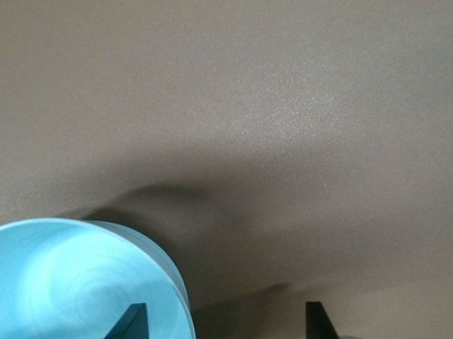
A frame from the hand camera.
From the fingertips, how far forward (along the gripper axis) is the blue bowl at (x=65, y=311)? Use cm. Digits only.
1.9
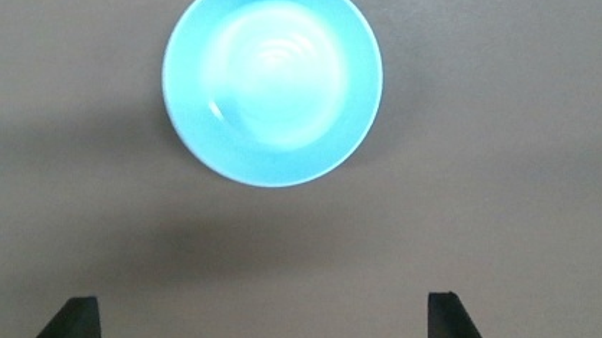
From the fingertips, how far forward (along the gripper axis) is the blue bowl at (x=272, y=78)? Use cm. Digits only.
19.1
